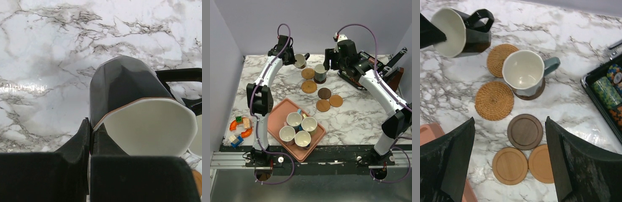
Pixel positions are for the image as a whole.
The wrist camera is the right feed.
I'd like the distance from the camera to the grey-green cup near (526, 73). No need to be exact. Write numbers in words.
Three hundred fifty-six millimetres
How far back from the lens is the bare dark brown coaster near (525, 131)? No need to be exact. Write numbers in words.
Four hundred fifteen millimetres
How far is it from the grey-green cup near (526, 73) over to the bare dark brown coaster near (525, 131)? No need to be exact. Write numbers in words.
One hundred forty-seven millimetres
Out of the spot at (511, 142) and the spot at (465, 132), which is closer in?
The spot at (465, 132)
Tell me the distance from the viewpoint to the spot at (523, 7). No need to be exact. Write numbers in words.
Four hundred eighty-six millimetres
